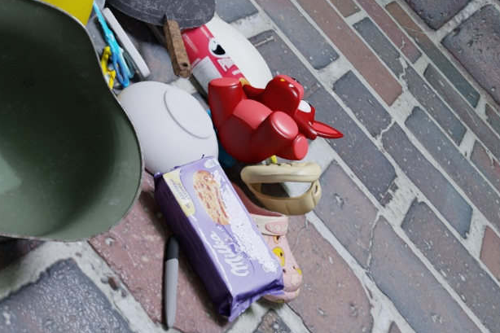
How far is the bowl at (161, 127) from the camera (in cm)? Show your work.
Edge pixels: (145, 81), (179, 166)
Actual span parallel to the image plane ~ 13.0 cm
Span in pixels = sqrt((179 - 145)**2 + (166 - 81)**2) = 92 px
Focal length ~ 750 px
Distance from the camera = focal length * actual span / span in pixels = 750 * 13.0 / 92 = 106.0 cm
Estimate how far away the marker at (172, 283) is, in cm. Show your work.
Edge pixels: (172, 237), (169, 329)
Actual span parallel to the image plane ~ 10.8 cm
Span in pixels = sqrt((172 - 169)**2 + (329 - 237)**2) = 92 px
Distance from the camera = focal length * actual span / span in pixels = 750 * 10.8 / 92 = 88.0 cm
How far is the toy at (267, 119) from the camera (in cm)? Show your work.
Edge pixels: (216, 134), (343, 135)
Actual span parallel to the image plane ~ 18.9 cm
Span in pixels = sqrt((343 - 216)**2 + (135 - 134)**2) = 127 px
Distance from the camera = focal length * actual span / span in pixels = 750 * 18.9 / 127 = 111.6 cm
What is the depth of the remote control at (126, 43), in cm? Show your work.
Edge pixels: (106, 8), (147, 78)
Actual span parallel to the image plane ~ 12.4 cm
Span in pixels = sqrt((147 - 106)**2 + (78 - 8)**2) = 81 px
Distance from the camera = focal length * actual span / span in pixels = 750 * 12.4 / 81 = 114.8 cm
